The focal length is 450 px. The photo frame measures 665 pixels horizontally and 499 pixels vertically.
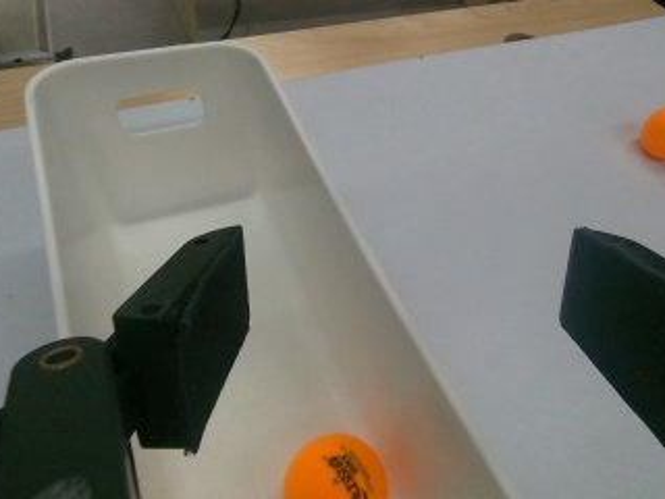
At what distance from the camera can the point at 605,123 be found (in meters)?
0.37

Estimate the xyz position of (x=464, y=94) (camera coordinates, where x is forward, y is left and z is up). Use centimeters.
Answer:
(37.5, -11.2, 13.1)

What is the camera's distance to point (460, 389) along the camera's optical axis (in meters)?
0.23

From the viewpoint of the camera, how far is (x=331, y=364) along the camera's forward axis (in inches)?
8.98

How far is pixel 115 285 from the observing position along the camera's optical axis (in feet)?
0.78

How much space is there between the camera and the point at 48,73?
0.20 metres

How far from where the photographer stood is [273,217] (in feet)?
0.89

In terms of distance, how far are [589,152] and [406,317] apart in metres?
0.29

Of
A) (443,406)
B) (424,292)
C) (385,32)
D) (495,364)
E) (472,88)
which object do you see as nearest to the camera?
(443,406)

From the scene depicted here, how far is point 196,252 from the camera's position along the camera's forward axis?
87 millimetres

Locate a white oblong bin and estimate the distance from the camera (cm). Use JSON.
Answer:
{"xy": [179, 167], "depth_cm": 25.8}

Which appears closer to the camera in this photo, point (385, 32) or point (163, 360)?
point (163, 360)

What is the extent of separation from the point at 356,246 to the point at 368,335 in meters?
0.04

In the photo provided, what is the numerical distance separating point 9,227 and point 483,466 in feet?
0.91

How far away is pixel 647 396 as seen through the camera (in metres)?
0.07

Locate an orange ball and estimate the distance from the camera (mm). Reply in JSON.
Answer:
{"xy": [337, 468], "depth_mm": 181}

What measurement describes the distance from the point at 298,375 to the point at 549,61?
37.9 centimetres

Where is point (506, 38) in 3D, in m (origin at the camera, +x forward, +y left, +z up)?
(0.476, -0.188, 0.229)

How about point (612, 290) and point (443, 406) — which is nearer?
point (612, 290)
